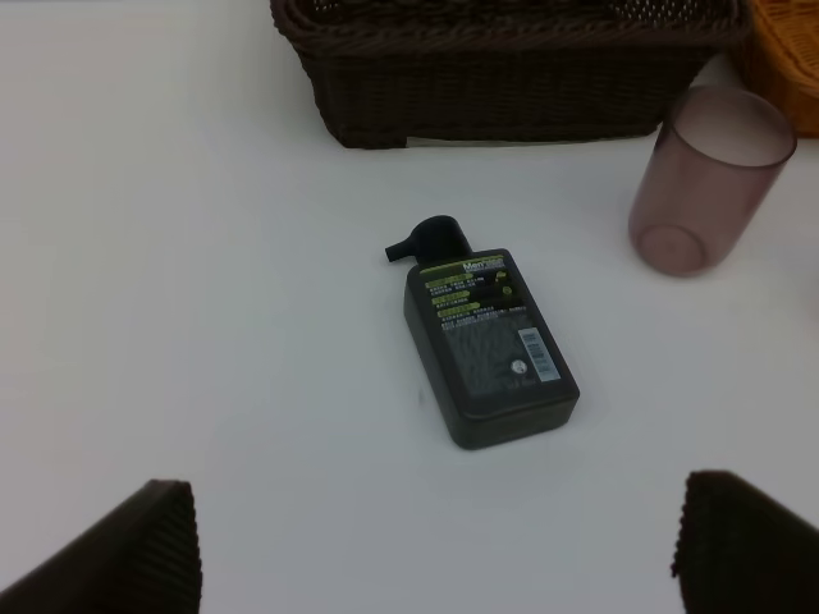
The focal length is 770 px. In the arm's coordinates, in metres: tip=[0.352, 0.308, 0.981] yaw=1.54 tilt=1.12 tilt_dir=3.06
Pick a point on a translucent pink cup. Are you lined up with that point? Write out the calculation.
Translucent pink cup: at (708, 179)
Spot straight below the gripper: below the image
Error right in the image ~ 0.166 m
Error up in the image ~ 0.262 m
Image right, in the arm's axes = (cos(yaw), sin(yaw)) = (cos(1.54), sin(1.54)) = (0.031, 1.000)
Image up, in the arm's axes = (-sin(yaw), cos(yaw)) = (-1.000, 0.031)
Move = error right * image right + error up * image up = 0.166 * (0.031, 1.000) + 0.262 * (-1.000, 0.031) = (-0.257, 0.174) m
New position = tip + move = (0.352, 0.308) + (-0.257, 0.174) = (0.095, 0.482) m
Distance to move = sqrt((-0.257)**2 + 0.174**2) = 0.310 m
Lined up (within 0.02 m)? 0.310 >= 0.02, so no
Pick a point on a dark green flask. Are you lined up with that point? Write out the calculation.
Dark green flask: at (486, 335)
Spot straight below the gripper: below the image
Error right in the image ~ 0.054 m
Error up in the image ~ 0.194 m
Image right, in the arm's axes = (cos(yaw), sin(yaw)) = (cos(1.54), sin(1.54)) = (0.031, 1.000)
Image up, in the arm's axes = (-sin(yaw), cos(yaw)) = (-1.000, 0.031)
Move = error right * image right + error up * image up = 0.054 * (0.031, 1.000) + 0.194 * (-1.000, 0.031) = (-0.192, 0.060) m
New position = tip + move = (0.352, 0.308) + (-0.192, 0.060) = (0.160, 0.368) m
Distance to move = sqrt((-0.192)**2 + 0.060**2) = 0.201 m
Lined up (within 0.02 m)? 0.201 >= 0.02, so no
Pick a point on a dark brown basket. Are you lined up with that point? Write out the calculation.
Dark brown basket: at (512, 77)
Spot straight below the gripper: below the image
Error right in the image ~ 0.074 m
Error up in the image ~ 0.367 m
Image right, in the arm's axes = (cos(yaw), sin(yaw)) = (cos(1.54), sin(1.54)) = (0.031, 1.000)
Image up, in the arm's axes = (-sin(yaw), cos(yaw)) = (-1.000, 0.031)
Move = error right * image right + error up * image up = 0.074 * (0.031, 1.000) + 0.367 * (-1.000, 0.031) = (-0.365, 0.085) m
New position = tip + move = (0.352, 0.308) + (-0.365, 0.085) = (-0.013, 0.393) m
Distance to move = sqrt((-0.365)**2 + 0.085**2) = 0.375 m
Lined up (within 0.02 m)? 0.375 >= 0.02, so no
